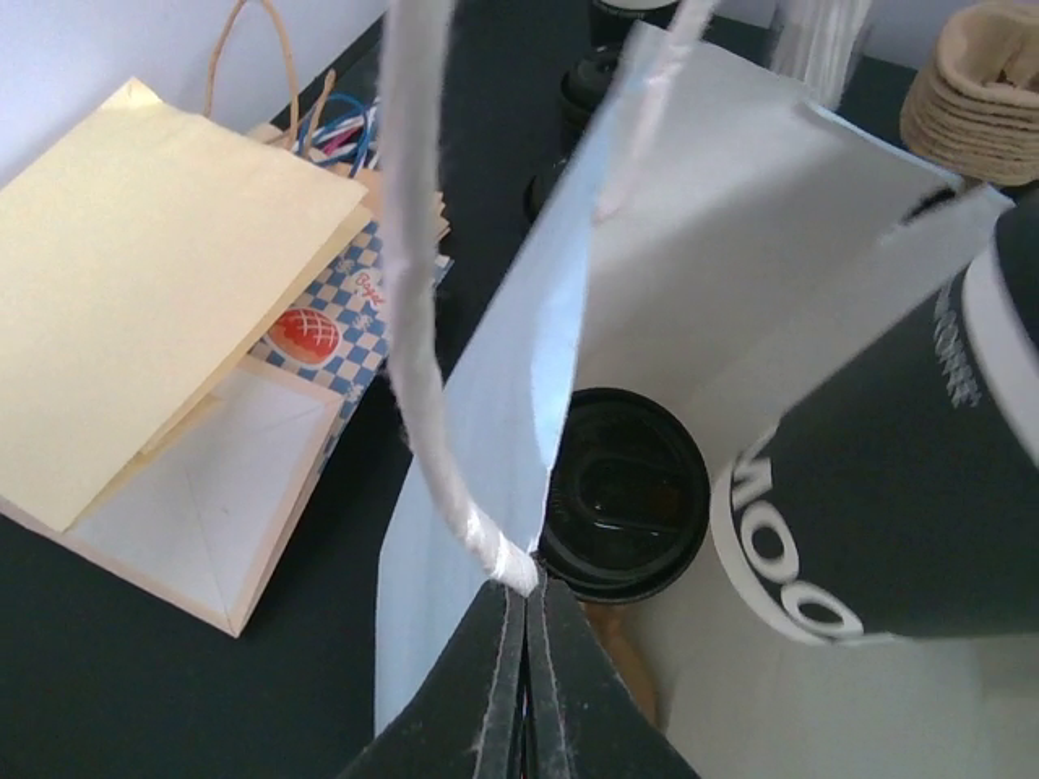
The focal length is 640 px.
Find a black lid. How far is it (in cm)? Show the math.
Pixel: (629, 490)
Opposite edges: (613, 600), (645, 398)
Apparent span = √((645 - 613)² + (600 - 398)²) = 205 px
Actual span ≈ 8.0 cm
Distance from the camera = focal length × actual span / apparent span = 640 × 8.0 / 205 = 25.0 cm
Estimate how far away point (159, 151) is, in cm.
43.3
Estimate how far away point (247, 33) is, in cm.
53.4
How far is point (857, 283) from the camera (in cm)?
23.0
